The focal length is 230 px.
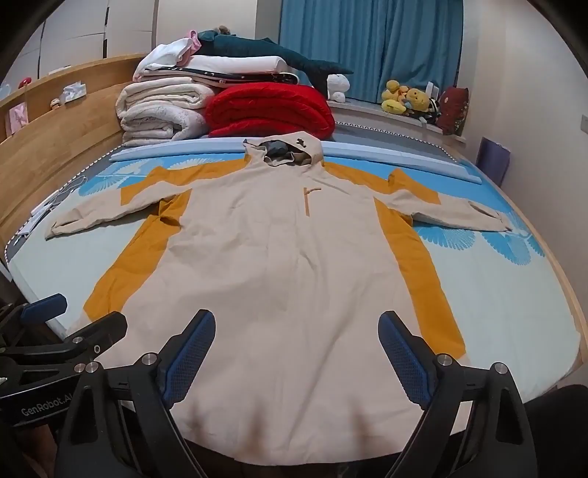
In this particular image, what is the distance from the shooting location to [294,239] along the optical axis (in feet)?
1.341

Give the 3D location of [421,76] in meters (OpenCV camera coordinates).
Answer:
(1.180, -1.612, 1.409)

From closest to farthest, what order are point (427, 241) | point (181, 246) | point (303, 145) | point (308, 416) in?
point (308, 416)
point (181, 246)
point (427, 241)
point (303, 145)

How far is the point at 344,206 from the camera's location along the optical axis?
52.2 cm

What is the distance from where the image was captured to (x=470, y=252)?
44.2 cm

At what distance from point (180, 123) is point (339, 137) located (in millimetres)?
766

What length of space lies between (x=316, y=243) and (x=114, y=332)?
0.345 metres

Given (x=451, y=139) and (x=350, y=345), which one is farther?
(x=451, y=139)

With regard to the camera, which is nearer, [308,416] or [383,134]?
[308,416]

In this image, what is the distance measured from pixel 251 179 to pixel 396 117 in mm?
1162

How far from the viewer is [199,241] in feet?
1.245

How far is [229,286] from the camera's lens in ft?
1.005

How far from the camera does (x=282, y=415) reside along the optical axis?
0.658ft

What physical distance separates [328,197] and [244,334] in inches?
15.41

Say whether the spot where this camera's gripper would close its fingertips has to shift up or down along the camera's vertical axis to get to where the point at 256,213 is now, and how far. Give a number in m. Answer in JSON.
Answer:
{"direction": "up", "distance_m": 0.113}

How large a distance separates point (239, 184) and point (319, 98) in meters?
0.647

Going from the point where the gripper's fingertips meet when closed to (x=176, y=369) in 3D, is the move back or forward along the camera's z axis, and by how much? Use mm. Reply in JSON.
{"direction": "back", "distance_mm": 60}

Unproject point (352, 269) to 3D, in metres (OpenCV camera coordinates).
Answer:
(0.093, 0.033, 0.364)

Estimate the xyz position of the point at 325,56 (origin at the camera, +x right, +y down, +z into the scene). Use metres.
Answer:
(0.266, -1.692, 1.446)

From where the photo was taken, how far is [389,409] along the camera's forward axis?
0.202m

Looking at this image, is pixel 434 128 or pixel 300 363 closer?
pixel 300 363

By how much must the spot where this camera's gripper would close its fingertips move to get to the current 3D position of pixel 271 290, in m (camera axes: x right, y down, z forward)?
(-0.035, 0.021, 0.183)

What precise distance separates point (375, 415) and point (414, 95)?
5.448 feet

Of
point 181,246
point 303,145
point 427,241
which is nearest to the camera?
point 181,246

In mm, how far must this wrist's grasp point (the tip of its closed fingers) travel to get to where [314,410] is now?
164

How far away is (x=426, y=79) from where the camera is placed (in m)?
1.403

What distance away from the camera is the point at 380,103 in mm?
1635
